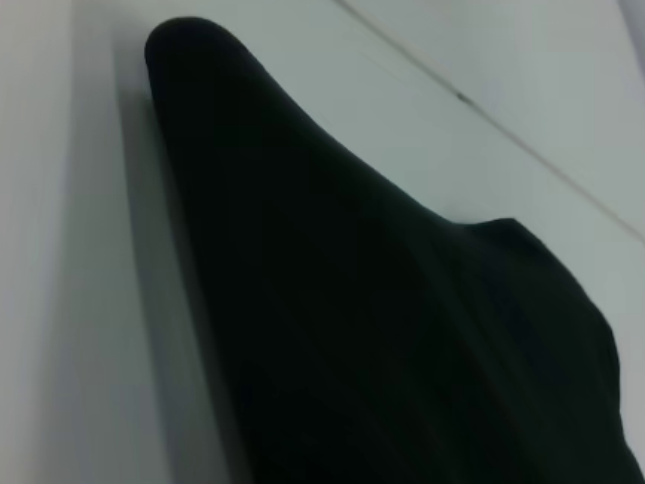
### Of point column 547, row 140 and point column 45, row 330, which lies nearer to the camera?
point column 45, row 330

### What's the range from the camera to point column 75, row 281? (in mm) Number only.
200

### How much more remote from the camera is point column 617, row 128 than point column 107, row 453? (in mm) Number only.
525

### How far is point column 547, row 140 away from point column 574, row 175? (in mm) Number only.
36

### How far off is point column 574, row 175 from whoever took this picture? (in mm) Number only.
576

